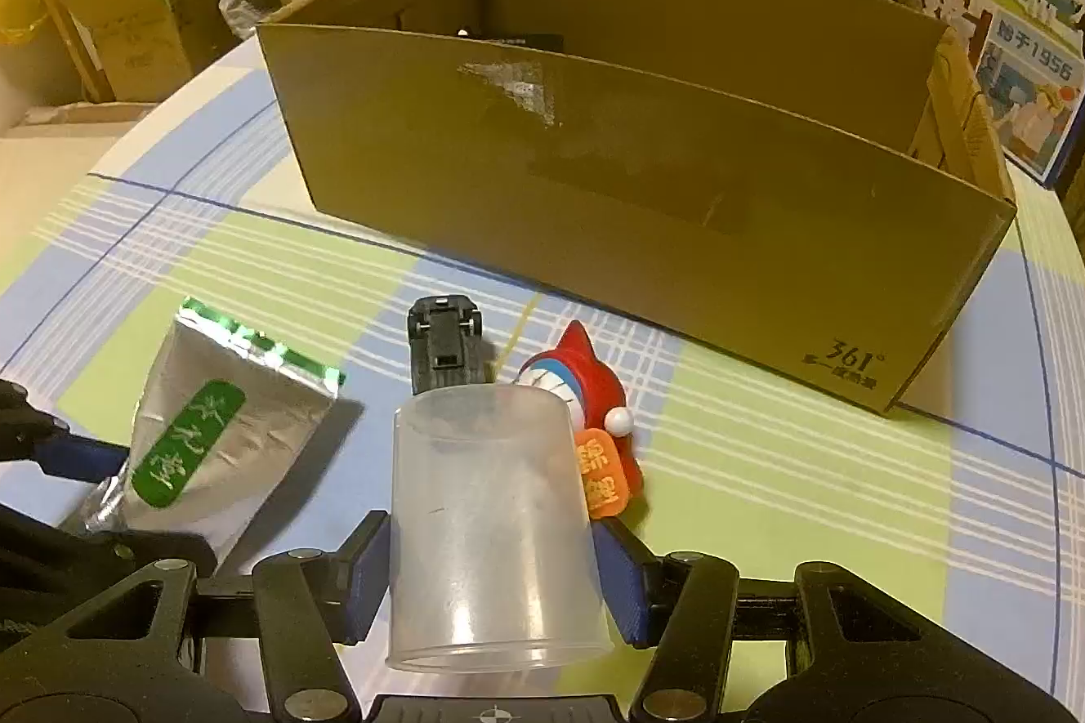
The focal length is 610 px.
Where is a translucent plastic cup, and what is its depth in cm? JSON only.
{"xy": [493, 560], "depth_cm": 12.2}
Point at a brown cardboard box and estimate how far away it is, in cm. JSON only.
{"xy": [149, 6], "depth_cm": 86.2}
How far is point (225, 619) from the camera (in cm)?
8.5
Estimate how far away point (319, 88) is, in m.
0.262
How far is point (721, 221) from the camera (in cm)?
21.4
